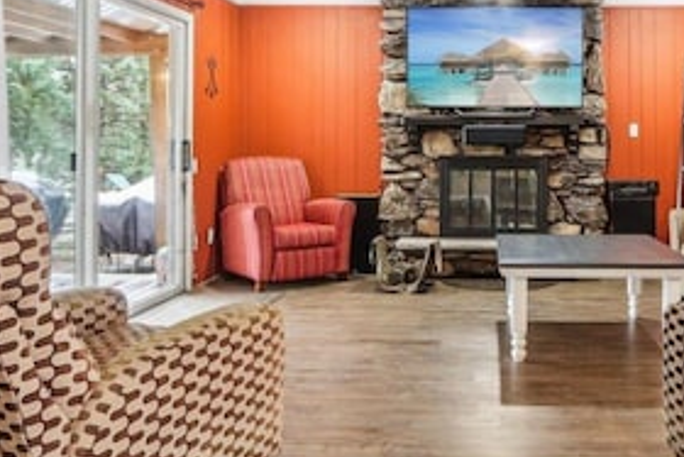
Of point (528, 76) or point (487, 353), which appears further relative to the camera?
point (528, 76)

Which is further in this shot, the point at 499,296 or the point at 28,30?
the point at 499,296

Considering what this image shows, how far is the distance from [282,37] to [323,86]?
558 mm

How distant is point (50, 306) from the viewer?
1777 millimetres

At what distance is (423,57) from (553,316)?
2487 mm

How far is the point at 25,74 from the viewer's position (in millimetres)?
4075

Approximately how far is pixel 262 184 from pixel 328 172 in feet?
2.23

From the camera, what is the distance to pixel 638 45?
19.2 feet

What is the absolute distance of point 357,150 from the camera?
6461 mm

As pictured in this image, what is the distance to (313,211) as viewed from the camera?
6.07m

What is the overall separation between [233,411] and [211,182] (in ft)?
12.8

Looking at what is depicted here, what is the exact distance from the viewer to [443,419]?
3.02 metres

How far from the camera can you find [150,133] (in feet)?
18.0

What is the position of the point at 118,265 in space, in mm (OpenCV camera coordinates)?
(-1437, 203, 5453)

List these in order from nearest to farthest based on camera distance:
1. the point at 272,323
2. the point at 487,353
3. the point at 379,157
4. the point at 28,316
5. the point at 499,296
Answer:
1. the point at 28,316
2. the point at 272,323
3. the point at 487,353
4. the point at 499,296
5. the point at 379,157

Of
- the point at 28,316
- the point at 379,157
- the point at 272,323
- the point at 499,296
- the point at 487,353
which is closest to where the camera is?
the point at 28,316

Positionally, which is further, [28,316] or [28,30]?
[28,30]

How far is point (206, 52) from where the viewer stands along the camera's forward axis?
5831 millimetres

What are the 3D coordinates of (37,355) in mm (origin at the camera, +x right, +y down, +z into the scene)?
(-620, 252, 1793)

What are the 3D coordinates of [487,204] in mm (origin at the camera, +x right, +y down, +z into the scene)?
(1195, -199, 5905)

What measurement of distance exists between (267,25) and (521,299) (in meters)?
3.83

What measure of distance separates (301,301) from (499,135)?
2034 millimetres

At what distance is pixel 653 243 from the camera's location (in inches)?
161
